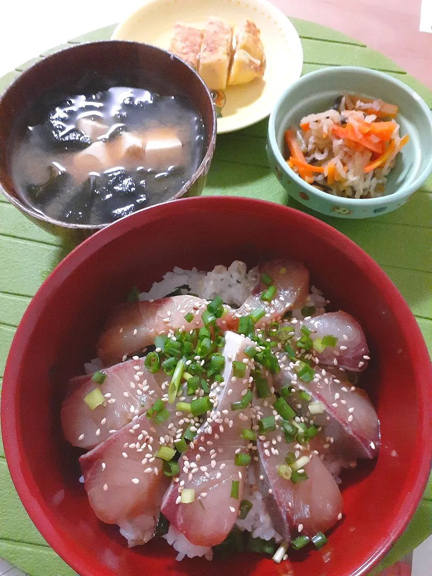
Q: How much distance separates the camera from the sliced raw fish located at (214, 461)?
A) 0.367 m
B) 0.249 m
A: B) 0.249 m
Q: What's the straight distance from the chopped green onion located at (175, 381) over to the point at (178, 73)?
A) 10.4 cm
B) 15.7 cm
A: B) 15.7 cm
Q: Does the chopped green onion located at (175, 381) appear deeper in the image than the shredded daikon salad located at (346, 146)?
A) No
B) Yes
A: A) No
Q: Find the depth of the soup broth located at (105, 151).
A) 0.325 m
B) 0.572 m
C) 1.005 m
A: A) 0.325 m
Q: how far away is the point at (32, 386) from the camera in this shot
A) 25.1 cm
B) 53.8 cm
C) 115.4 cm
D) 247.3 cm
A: A) 25.1 cm
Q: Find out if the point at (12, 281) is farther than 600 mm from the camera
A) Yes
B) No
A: B) No
